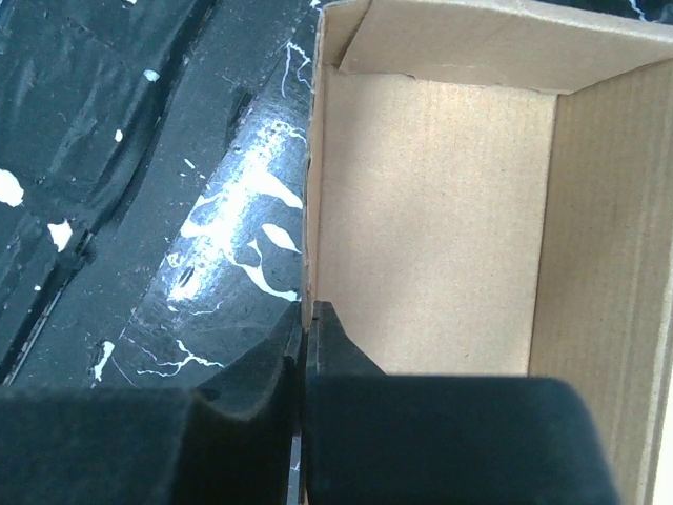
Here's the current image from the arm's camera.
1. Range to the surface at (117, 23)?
Roughly 0.174 m from the viewpoint.
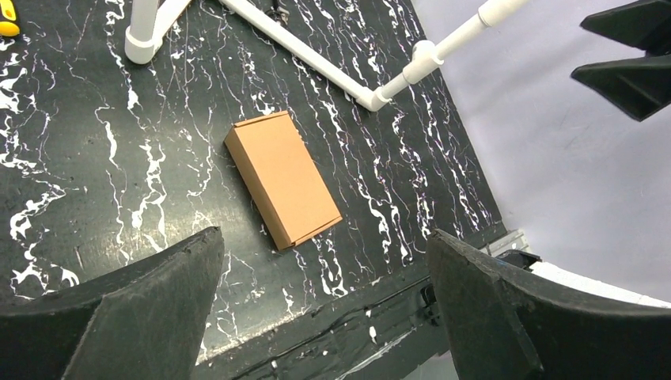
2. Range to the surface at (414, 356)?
Roughly 0.562 m from the viewpoint.
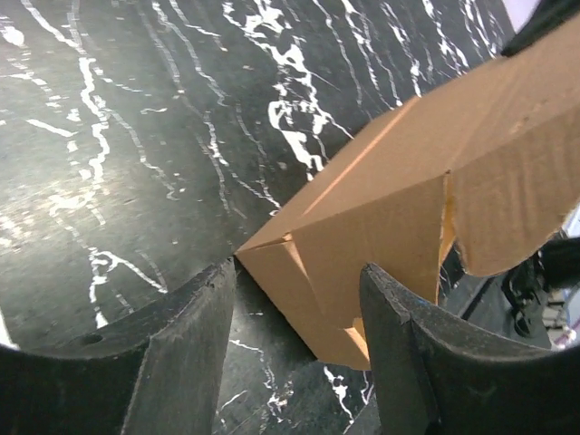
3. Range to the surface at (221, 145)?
Roughly 0.240 m from the viewpoint.
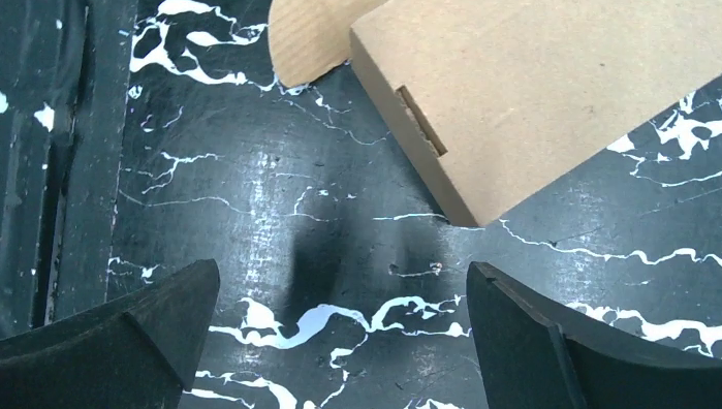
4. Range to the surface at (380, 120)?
Roughly 0.220 m from the viewpoint.
